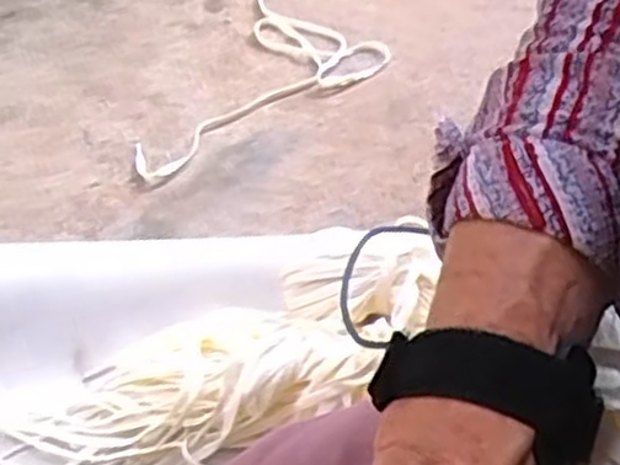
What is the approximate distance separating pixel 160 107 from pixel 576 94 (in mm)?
788

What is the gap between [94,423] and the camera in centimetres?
71.2

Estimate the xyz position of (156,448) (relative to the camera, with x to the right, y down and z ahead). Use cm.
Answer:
(-11.8, 16.5, 69.4)

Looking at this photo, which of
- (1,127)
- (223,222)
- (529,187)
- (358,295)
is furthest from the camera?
(1,127)

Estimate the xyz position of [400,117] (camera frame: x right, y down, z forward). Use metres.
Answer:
(0.104, -0.133, 1.005)

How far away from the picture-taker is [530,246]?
0.845 ft

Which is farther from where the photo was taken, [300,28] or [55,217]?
[300,28]

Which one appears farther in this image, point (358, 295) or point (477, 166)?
point (358, 295)

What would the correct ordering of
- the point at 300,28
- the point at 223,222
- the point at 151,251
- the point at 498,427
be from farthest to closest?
the point at 300,28, the point at 223,222, the point at 151,251, the point at 498,427

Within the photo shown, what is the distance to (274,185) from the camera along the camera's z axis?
3.047 feet

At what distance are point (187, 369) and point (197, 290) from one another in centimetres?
7.7

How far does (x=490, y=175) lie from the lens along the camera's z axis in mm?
275

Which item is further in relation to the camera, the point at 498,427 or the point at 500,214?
the point at 500,214

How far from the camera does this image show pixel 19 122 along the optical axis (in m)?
1.013

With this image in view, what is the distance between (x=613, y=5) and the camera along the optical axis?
27.9 cm

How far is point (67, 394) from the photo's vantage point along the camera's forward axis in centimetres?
74.3

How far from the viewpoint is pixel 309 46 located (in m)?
1.087

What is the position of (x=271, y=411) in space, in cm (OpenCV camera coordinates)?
(-3.0, 13.6, 68.8)

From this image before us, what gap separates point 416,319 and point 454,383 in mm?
421

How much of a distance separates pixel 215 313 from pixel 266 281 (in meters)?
0.051

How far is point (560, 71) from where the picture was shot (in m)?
0.279

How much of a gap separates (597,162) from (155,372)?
1.718 feet

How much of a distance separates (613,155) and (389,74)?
31.68 inches
